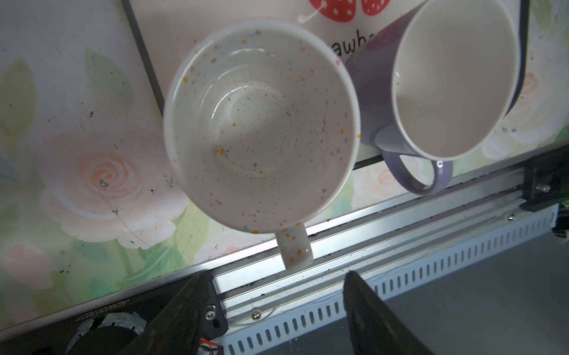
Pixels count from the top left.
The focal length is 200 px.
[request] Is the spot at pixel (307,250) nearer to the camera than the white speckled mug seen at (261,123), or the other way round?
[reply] The spot at pixel (307,250), by the look of it.
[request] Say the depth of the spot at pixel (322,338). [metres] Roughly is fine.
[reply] Close to 0.25 m.
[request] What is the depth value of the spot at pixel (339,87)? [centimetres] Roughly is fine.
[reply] Around 10 cm.
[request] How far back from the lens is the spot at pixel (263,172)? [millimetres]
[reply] 179 mm, roughly.
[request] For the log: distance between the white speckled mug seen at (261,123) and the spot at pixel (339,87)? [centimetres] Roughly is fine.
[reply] About 9 cm, straight-line.
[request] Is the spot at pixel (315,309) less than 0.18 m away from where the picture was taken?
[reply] no
